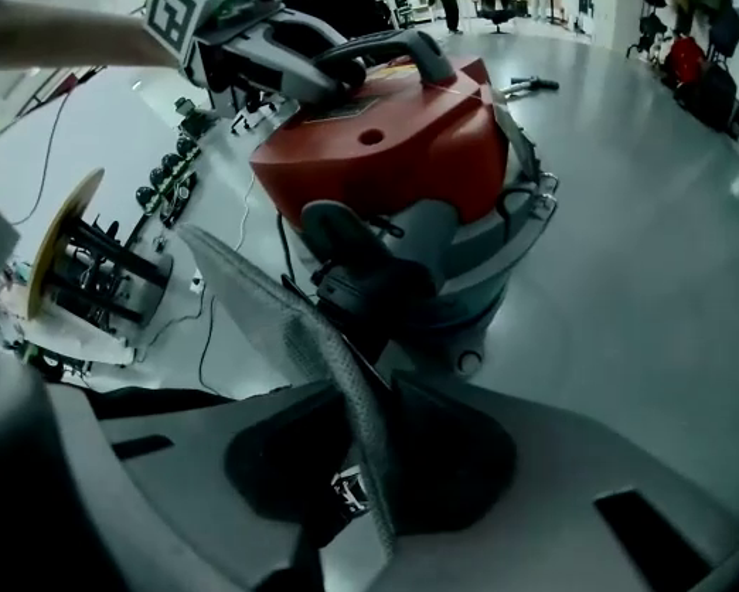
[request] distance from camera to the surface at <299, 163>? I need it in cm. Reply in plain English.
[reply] Approximately 10.7 cm.
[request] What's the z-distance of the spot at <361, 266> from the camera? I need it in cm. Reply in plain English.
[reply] Estimated at 11.7 cm.
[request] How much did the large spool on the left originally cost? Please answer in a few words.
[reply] The photo cannot show that.
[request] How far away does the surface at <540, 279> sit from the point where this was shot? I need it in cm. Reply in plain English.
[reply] The surface at <540, 279> sits about 43.0 cm away.
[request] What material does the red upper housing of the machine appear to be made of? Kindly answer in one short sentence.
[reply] It appears to be made of hard moulded plastic.
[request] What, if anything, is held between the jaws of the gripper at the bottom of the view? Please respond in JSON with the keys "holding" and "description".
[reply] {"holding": true, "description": "a piece of grey textured cloth"}
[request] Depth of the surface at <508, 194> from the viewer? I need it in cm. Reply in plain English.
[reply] 13.8 cm.
